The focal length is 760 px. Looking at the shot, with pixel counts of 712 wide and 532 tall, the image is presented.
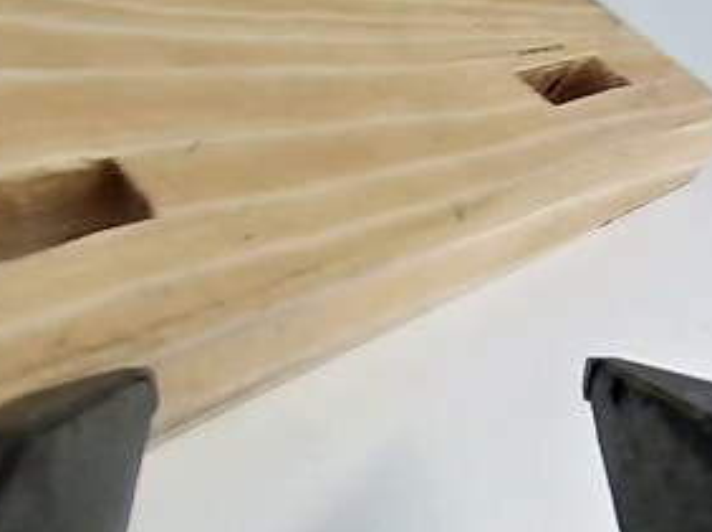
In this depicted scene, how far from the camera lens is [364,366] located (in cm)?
15.2

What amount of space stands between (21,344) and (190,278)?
1.00 inches

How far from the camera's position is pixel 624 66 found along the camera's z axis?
0.224m

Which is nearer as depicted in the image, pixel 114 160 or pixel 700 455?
pixel 700 455

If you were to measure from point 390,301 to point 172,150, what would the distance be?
0.049m

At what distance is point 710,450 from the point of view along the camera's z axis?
0.223 ft

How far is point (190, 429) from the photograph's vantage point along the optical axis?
133 mm

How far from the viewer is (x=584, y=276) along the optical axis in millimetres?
193

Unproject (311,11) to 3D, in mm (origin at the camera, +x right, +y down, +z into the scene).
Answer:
(-10, -61, 186)

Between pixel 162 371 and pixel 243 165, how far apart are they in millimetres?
43

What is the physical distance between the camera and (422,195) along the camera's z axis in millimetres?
152

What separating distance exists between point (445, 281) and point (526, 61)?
0.079m

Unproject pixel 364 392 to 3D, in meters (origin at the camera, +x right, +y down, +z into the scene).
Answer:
(0.002, 0.025, 0.147)

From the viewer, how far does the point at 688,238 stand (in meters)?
0.217

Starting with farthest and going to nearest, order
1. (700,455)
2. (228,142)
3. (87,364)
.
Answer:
(228,142), (87,364), (700,455)

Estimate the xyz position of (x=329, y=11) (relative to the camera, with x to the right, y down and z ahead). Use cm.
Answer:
(-0.6, -6.2, 18.9)

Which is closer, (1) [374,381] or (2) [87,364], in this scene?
(2) [87,364]

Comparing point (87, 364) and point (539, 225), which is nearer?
point (87, 364)

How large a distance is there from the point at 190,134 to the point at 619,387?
88mm

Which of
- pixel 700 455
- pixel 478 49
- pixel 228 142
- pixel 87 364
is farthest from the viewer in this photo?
pixel 478 49

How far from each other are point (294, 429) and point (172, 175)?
4.9 cm

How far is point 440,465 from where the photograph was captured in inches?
5.53

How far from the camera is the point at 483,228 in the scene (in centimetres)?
15.5
